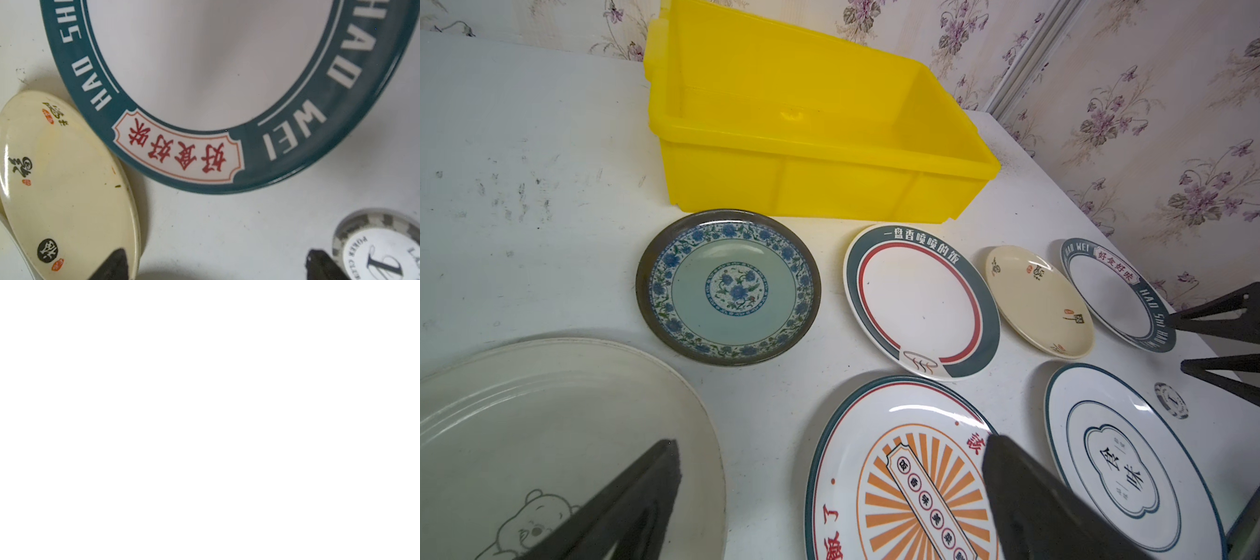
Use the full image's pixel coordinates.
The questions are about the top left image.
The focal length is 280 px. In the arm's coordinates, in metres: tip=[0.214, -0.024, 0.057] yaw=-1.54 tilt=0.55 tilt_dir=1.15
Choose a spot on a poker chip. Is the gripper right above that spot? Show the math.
Poker chip: at (388, 261)
Spot straight below the gripper: (262, 191)
Error right in the image ≈ 0.055 m
Error up in the image ≈ -0.015 m
Image right, in the arm's axes = (cos(yaw), sin(yaw)) = (cos(-1.54), sin(-1.54)) = (0.031, -1.000)
Image up, in the arm's axes = (-sin(yaw), cos(yaw)) = (1.000, 0.031)
Move = error right · image right + error up · image up = 0.055 · (0.031, -1.000) + (-0.015) · (1.000, 0.031) = (-0.013, -0.055) m
Target = tip + move = (0.214, -0.024) + (-0.013, -0.055) = (0.201, -0.079) m
Distance to move = √((-0.013)² + (-0.055)²) = 0.057 m
Lined up (within 0.02 m)? 0.057 ≥ 0.02, so no
